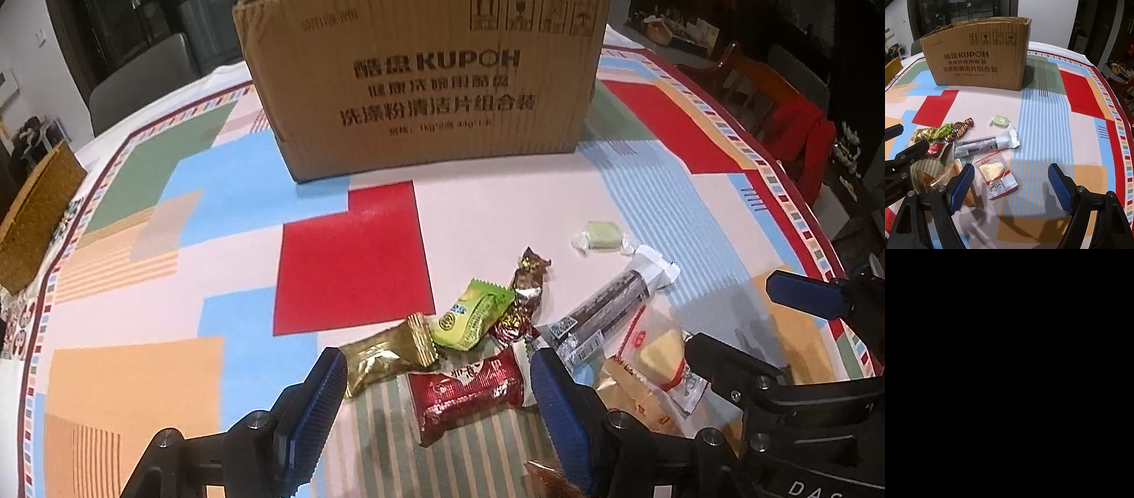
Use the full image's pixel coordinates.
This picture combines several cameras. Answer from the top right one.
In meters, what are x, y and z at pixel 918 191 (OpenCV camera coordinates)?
(-0.151, 0.106, 0.125)

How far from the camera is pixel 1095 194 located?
6.0 centimetres

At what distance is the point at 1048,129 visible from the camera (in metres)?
0.197

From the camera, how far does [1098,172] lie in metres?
0.149

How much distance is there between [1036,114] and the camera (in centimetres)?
21.5

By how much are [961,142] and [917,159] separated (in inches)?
2.93

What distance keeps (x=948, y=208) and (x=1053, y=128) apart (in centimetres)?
19.1

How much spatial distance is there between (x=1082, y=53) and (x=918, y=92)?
365.5 centimetres

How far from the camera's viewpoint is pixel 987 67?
20.7 centimetres

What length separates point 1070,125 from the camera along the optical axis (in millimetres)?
203

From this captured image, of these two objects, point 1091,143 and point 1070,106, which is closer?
point 1091,143

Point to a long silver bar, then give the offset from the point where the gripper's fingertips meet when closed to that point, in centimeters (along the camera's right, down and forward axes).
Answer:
[986, 145], offset (-3.5, -1.5, 3.6)

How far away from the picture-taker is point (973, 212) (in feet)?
0.399

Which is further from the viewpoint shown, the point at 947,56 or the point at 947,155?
the point at 947,56

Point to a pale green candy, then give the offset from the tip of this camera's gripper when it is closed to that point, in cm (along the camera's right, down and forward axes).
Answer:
(1001, 120), offset (-1.7, -5.1, 6.8)

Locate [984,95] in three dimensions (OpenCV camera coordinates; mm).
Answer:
(-52, -63, 242)

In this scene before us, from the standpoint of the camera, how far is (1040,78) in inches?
11.23

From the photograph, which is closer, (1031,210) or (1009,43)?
(1031,210)

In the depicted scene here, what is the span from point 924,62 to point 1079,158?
688 mm
